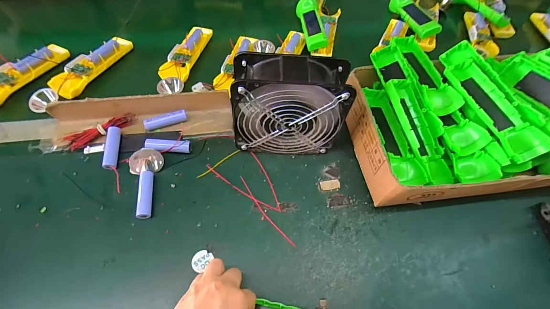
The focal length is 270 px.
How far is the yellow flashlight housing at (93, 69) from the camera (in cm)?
50.6
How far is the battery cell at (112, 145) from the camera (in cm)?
41.4
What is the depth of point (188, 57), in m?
0.52
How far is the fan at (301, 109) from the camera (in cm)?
38.5
